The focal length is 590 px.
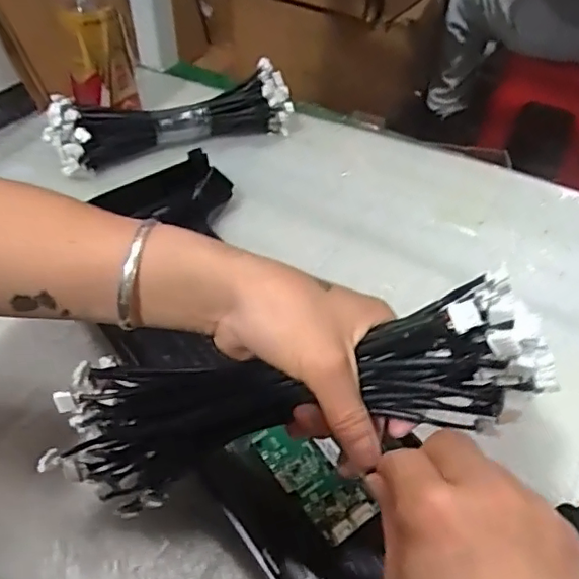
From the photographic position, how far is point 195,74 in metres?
0.781

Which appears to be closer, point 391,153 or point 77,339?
point 77,339

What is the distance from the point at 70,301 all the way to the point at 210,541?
7.20 inches

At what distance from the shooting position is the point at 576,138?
5.326ft

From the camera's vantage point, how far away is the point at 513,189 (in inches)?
24.48

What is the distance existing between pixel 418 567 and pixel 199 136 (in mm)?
568

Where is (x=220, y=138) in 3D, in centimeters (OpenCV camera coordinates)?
(-8.1, -17.7, 68.5)

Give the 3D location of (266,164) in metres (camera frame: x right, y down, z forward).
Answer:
(-0.026, -0.144, 0.673)

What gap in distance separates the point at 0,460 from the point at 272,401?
0.242 m

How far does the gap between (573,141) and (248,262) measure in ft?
5.348

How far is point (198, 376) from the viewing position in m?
0.322

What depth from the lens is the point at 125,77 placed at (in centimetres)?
66.7

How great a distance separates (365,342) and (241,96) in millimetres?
463

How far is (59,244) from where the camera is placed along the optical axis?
284 millimetres

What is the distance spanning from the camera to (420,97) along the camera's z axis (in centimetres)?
190.3

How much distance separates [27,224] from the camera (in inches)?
11.32

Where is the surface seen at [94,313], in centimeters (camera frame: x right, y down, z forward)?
(-9.9, 1.2, 29.7)

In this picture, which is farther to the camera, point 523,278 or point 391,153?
point 391,153

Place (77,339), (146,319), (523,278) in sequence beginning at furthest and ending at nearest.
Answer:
(523,278), (77,339), (146,319)

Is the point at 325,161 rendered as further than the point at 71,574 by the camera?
Yes

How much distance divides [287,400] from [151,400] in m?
0.088

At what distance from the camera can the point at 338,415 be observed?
27.1cm

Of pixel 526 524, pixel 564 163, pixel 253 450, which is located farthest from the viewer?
pixel 564 163
